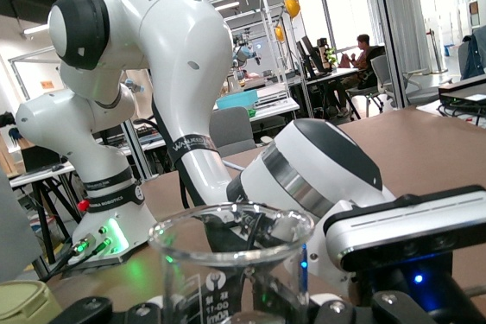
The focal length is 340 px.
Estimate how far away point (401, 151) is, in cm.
95.1
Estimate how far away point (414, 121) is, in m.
1.209
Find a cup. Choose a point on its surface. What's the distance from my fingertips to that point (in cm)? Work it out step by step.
Where the fingertips would meet: pixel (249, 275), depth ≈ 16.4 cm
Cup: pixel (236, 263), depth ≈ 9.8 cm
Ahead = object depth − fingertip depth = 9.8 − 16.4 = -6.6 cm
Right of the fingertips ≈ 0.0 cm
Down from the fingertips ≈ -2.7 cm
Distance = √(ahead² + right² + down²) = √((-6.6)² + 0.0² + (-2.7)²) = 7.1 cm
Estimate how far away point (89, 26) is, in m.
0.432
